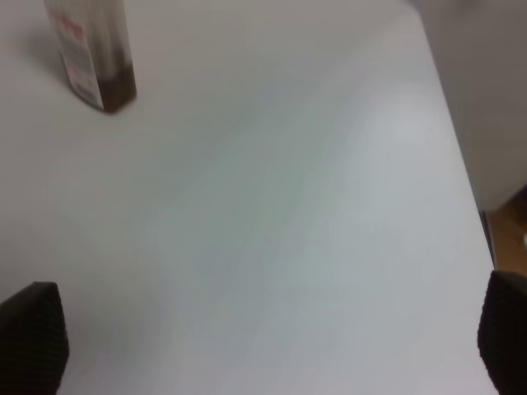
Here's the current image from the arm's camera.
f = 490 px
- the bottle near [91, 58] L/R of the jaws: left
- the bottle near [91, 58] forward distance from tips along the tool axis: 12.8 inches
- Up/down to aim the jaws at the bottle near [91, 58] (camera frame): up
